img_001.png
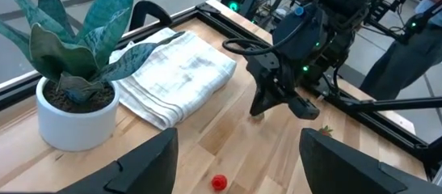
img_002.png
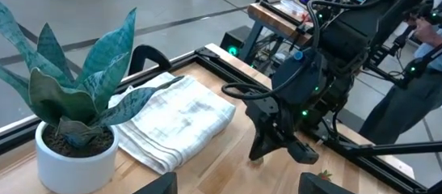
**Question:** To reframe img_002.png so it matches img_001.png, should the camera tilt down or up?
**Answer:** Down

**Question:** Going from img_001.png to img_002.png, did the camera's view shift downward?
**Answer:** No

